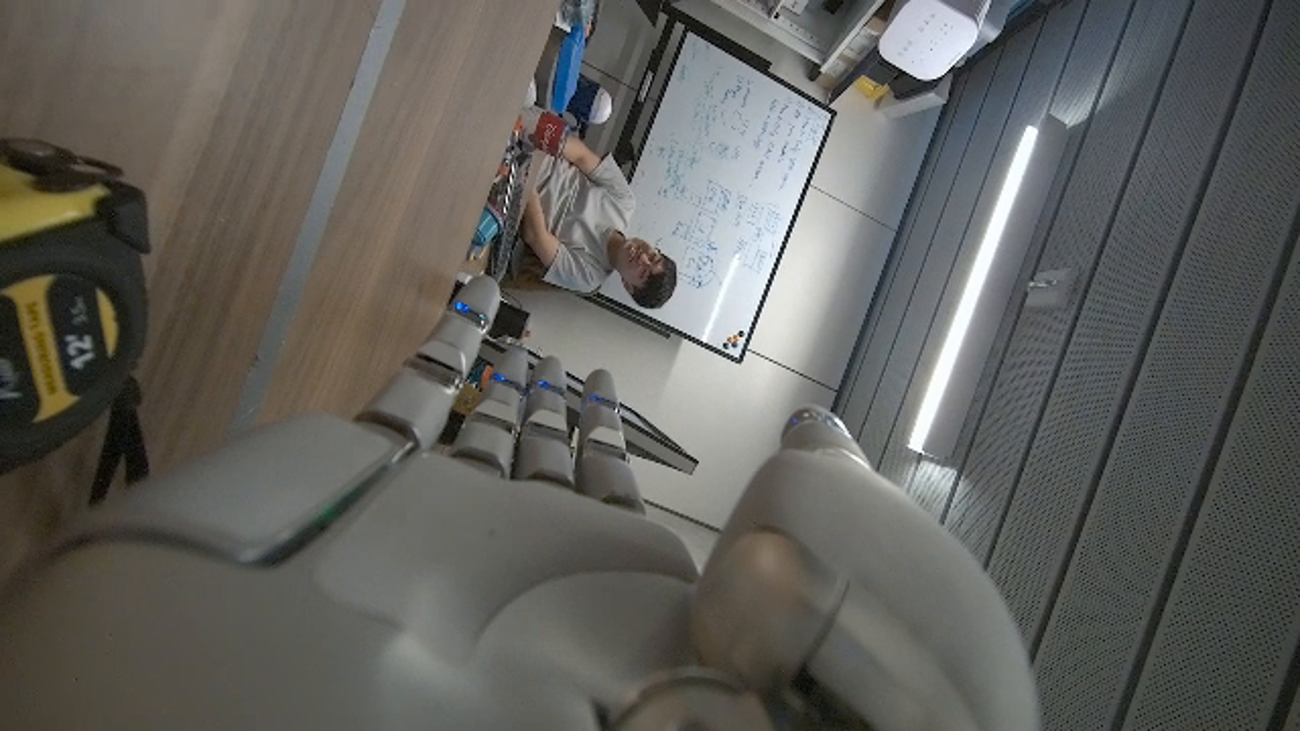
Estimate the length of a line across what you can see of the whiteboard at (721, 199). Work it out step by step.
Physical span ≈ 70.5 cm
Opposite edges: (638, 168), (790, 225)
Span in pixels = sqrt((790 - 638)^2 + (225 - 168)^2) = 162 px
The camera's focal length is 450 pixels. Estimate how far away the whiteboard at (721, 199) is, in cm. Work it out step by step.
Depth = focal length * physical span / span in pixels = 450 * 70.5 / 162 = 195.8 cm
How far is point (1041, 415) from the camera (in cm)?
138.0
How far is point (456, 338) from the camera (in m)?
0.121
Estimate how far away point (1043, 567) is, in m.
1.242
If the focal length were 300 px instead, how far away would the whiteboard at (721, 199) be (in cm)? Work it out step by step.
Depth = focal length * physical span / span in pixels = 300 * 70.5 / 162 = 130.6 cm
